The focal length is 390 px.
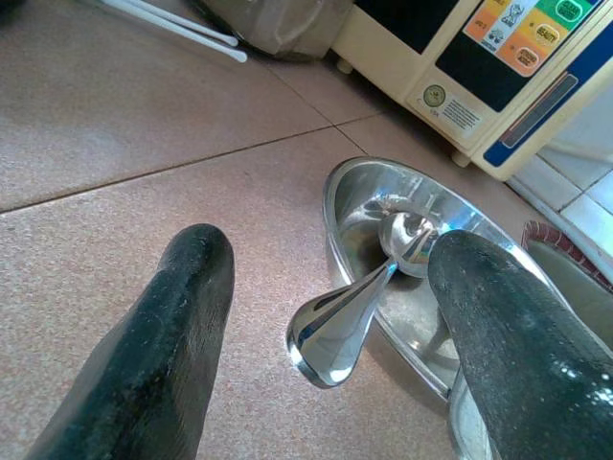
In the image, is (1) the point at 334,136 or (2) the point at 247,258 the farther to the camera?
(1) the point at 334,136

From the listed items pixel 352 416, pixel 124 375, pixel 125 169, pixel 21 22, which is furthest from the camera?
pixel 21 22

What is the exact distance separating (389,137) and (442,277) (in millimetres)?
275

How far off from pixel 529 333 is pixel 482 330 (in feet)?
0.04

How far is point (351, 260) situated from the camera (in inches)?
7.81

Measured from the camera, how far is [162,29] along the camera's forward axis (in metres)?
0.27

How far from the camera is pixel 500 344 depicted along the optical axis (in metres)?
0.07

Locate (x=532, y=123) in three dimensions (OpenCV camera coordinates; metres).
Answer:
(0.191, -0.090, 0.325)

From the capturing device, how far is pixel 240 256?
0.536ft

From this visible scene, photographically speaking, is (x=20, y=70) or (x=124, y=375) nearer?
(x=124, y=375)

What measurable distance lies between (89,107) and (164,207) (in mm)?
66

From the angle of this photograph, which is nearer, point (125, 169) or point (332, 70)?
point (125, 169)

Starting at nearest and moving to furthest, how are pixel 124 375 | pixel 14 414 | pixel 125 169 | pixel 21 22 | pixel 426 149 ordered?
pixel 124 375, pixel 14 414, pixel 125 169, pixel 21 22, pixel 426 149

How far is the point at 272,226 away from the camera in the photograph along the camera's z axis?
18.7 cm

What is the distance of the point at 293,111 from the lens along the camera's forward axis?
286 mm

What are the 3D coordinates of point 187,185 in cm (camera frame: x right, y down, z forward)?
(-5.6, -2.0, 17.6)

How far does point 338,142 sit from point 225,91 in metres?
0.09

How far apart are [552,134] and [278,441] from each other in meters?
0.34

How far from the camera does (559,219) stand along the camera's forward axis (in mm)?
428

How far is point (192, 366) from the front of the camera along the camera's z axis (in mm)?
68

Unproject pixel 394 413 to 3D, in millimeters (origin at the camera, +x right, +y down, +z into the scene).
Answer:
(33, 71, 147)

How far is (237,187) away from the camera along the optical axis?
0.633 ft

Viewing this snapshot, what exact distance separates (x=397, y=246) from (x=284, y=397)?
4.19 inches
